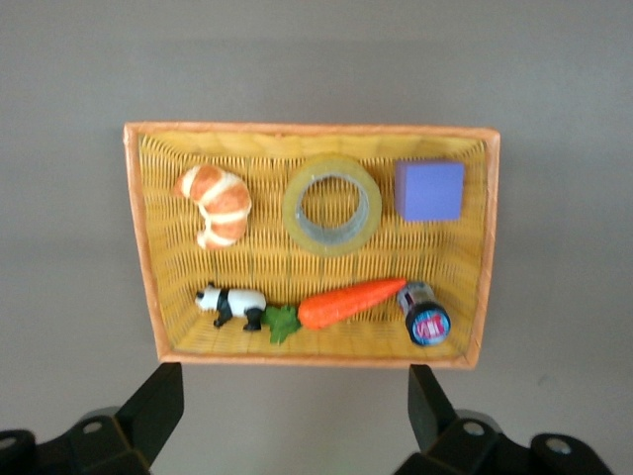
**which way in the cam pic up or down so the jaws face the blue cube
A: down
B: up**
B

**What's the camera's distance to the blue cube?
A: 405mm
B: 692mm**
A

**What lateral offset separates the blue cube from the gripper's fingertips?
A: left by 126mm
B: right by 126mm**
B

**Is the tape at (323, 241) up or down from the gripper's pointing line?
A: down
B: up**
B

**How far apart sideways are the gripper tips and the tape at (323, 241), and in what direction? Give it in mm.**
Right by 15mm.

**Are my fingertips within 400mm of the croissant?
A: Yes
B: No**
A

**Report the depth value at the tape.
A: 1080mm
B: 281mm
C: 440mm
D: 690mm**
C

